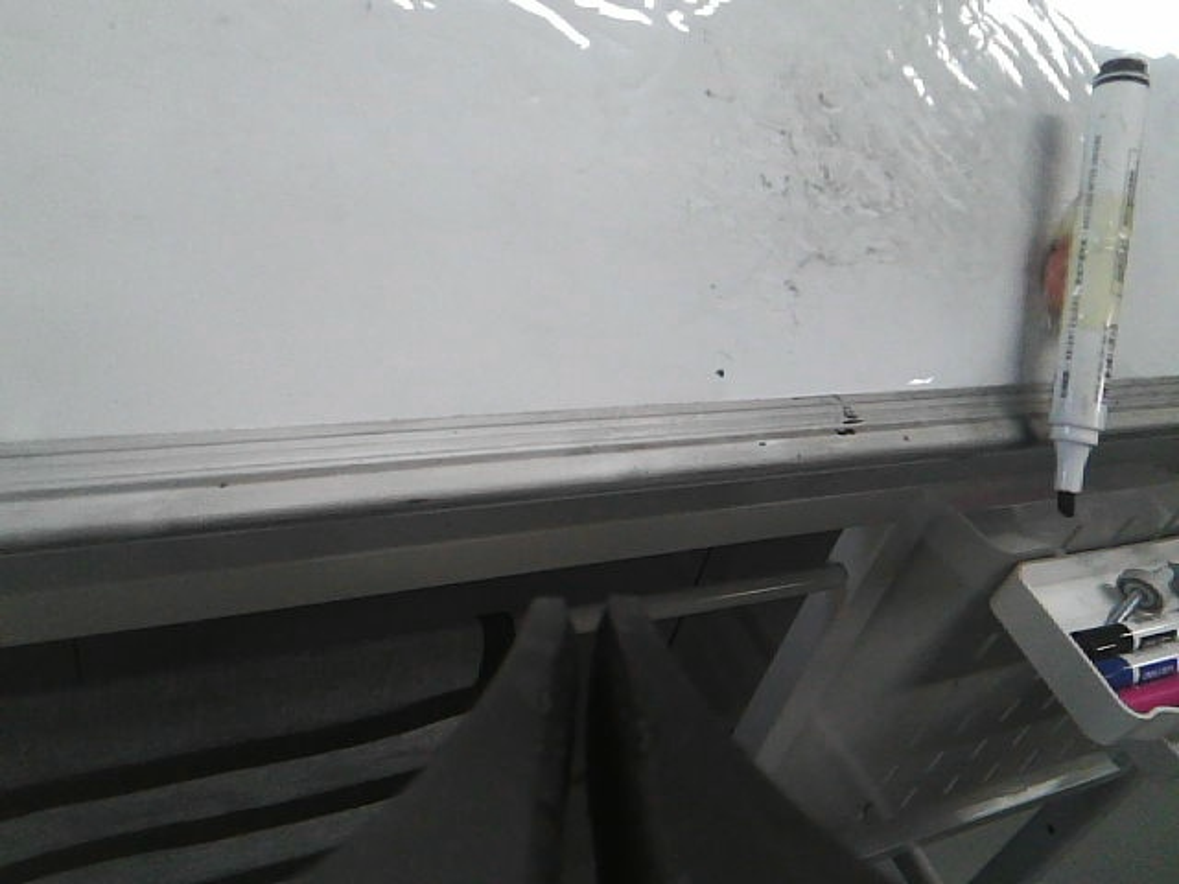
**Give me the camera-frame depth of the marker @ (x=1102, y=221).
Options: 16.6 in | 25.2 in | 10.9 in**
10.9 in

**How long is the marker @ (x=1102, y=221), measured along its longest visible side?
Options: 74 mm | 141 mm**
141 mm

